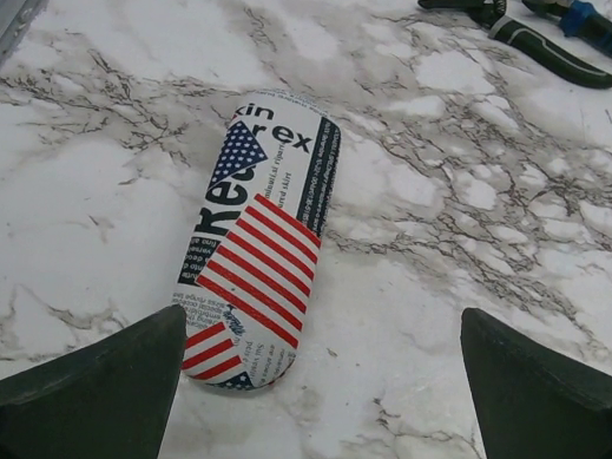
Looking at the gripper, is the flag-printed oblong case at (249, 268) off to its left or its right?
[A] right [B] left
[B] left
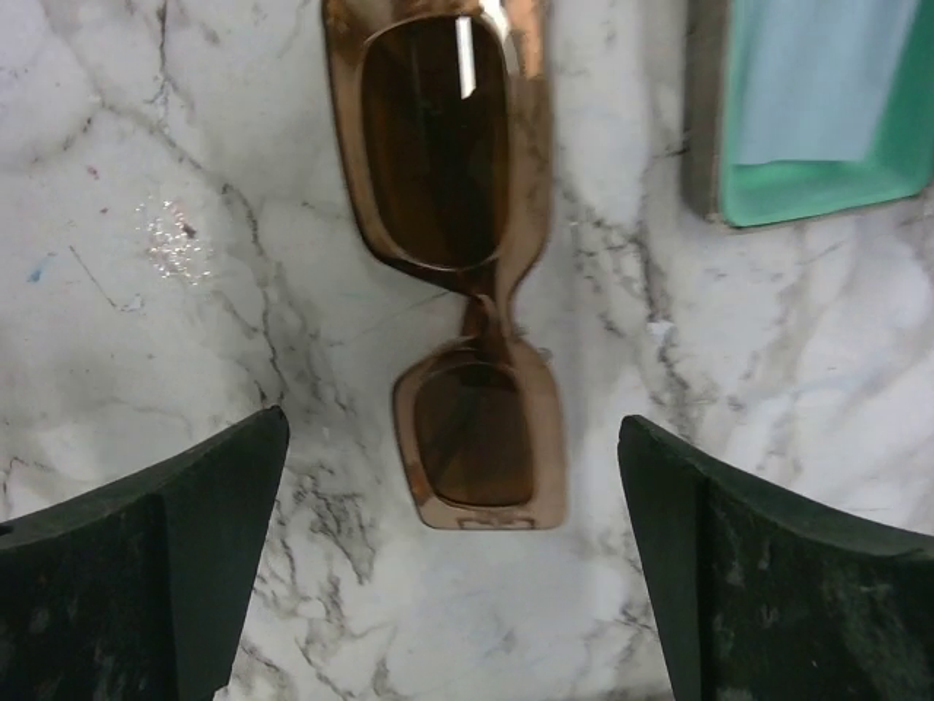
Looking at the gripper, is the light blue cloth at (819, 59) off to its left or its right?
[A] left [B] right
[B] right
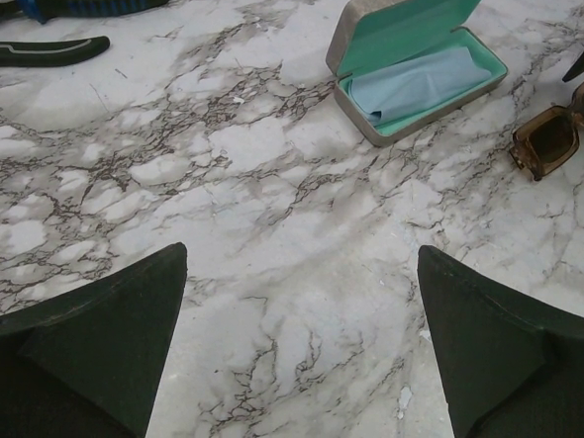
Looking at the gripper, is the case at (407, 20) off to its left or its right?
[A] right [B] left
[A] right
